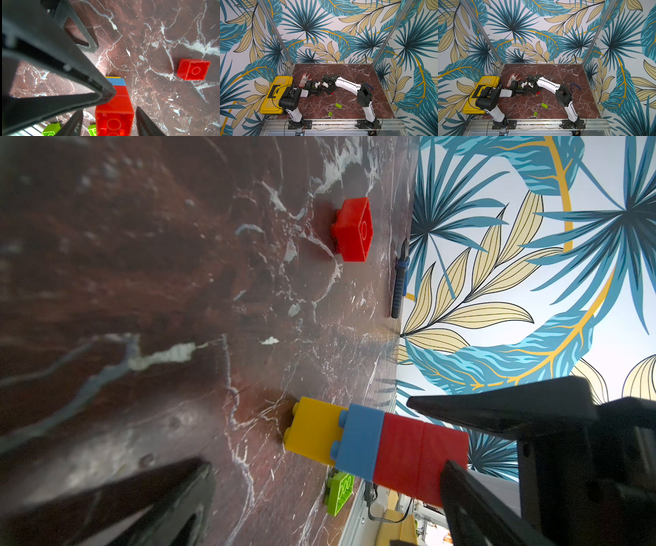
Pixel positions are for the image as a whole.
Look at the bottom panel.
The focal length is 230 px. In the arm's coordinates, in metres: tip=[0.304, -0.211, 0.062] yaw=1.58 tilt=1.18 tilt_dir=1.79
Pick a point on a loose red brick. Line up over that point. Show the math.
Loose red brick: pixel (352, 229)
Spot straight below the gripper: (240, 439)
Error right in the image ≈ 0.103 m
Error up in the image ≈ 0.101 m
Image right, in the arm's axes = (cos(yaw), sin(yaw)) = (cos(1.58), sin(1.58)) = (-0.009, 1.000)
Image up, in the arm's axes = (-sin(yaw), cos(yaw)) = (-1.000, -0.009)
Move = error right × image right + error up × image up = 0.103 × (-0.009, 1.000) + 0.101 × (-1.000, -0.009) = (-0.102, 0.102) m
Goal = tip + move = (0.304, -0.211) + (-0.102, 0.102) = (0.202, -0.109) m
Distance to move = √((-0.102)² + 0.102²) = 0.144 m
Lined up already (within 0.02 m)? 0.144 ≥ 0.02, so no
